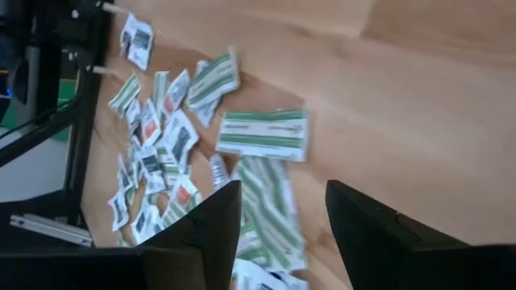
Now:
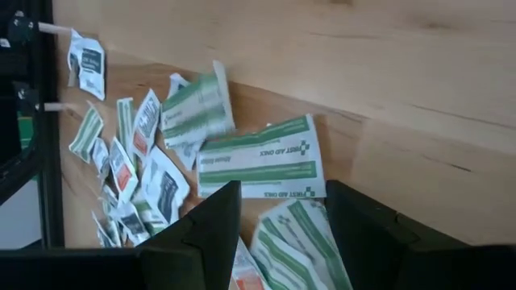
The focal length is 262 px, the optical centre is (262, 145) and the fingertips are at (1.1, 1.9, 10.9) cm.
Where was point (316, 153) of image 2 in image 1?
[305, 134]
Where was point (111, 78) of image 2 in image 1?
[154, 55]
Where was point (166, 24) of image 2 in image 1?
[204, 24]
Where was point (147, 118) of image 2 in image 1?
[177, 89]
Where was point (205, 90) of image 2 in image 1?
[221, 66]
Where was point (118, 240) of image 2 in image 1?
[135, 178]
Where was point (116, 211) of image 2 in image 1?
[140, 152]
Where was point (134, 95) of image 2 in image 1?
[170, 70]
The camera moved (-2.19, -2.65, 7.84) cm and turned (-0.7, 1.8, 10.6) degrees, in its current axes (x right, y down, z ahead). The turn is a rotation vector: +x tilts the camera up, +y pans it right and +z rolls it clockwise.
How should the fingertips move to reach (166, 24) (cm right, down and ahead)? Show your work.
In image 1: (204, 24)
Lens distortion: small
With the camera's turn undone = (204, 24) rotated by (0.7, -1.8, -10.6) degrees = (173, 33)
Shift in y = 33 - 24 = 9 px, too small to triangulate
Estimated depth: about 18.0 cm
Right of the camera = (x - centre x) * depth / focal length = (166 - 262) * 18.0 / 262 = -6.6 cm
Down from the camera = (y - centre y) * depth / focal length = (24 - 145) * 18.0 / 262 = -8.3 cm
Offset = (right, down, depth) - fingertips = (-6.6, -8.3, 18.0) - (1.1, 1.9, 10.9) = (-7.7, -10.2, 7.1) cm
If I closed now, would that point be between the fingertips? no
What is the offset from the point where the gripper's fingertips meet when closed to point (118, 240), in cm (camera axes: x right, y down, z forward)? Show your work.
In image 1: (135, 178)
Lens distortion: small
With the camera's turn undone = (135, 178) rotated by (0.7, -1.8, -10.6) degrees = (133, 199)
Shift in y = 199 - 240 = -41 px
Pixels from centre = 199 - 145 = 54 px
Depth = (focal length * move down - pixels from centre * move ahead) / shift = (262 * (-2.65) - 54 * 7.84) / (-41) = (-694.3 - 423.36) / (-41) = -1117.66 / (-41) = 27.3 cm
Right of the camera: about -15.1 cm
Down from the camera: about 10.1 cm
Offset = (right, down, depth) - fingertips = (-15.1, 10.1, 27.3) - (1.1, 1.9, 10.9) = (-16.2, 8.2, 16.4) cm
If I closed now, would that point be between the fingertips? no
